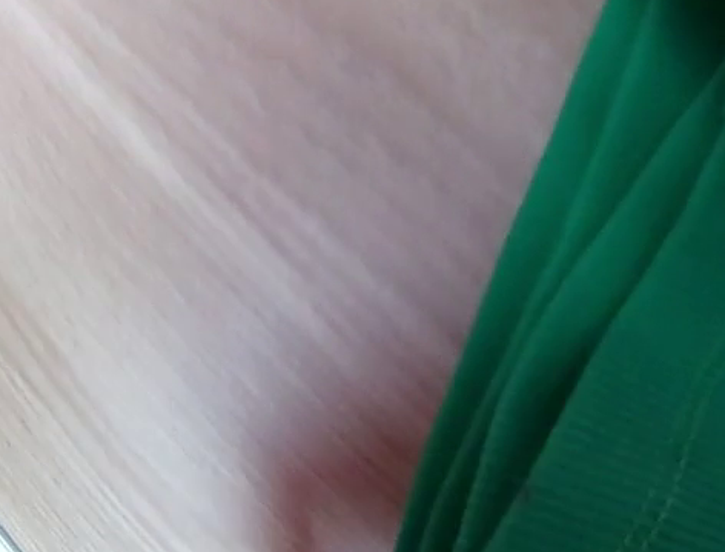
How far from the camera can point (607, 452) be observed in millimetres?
68

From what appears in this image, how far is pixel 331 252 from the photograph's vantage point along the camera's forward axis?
0.087 metres

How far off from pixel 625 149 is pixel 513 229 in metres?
0.017

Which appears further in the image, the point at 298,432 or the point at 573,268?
the point at 298,432

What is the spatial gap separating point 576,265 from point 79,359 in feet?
0.265

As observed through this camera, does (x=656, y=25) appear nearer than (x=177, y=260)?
Yes

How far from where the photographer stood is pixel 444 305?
0.085 m

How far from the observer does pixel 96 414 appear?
0.340 ft

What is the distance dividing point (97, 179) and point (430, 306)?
0.056 m

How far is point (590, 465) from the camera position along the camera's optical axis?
0.069 metres

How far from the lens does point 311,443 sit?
93 millimetres

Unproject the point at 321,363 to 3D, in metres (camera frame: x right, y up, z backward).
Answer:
(-0.006, -0.012, -0.091)

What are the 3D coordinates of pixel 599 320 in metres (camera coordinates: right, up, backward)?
(0.028, -0.005, -0.072)

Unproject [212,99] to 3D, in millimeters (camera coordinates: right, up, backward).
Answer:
(-22, 25, -88)

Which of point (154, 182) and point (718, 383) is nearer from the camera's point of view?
point (718, 383)

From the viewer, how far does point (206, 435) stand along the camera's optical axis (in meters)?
0.098

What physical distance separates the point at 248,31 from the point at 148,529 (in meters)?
0.085

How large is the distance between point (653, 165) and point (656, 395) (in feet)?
0.089

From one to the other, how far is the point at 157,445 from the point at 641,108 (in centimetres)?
8.8

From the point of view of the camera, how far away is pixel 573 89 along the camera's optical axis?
0.239ft

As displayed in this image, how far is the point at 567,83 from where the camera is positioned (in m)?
0.076
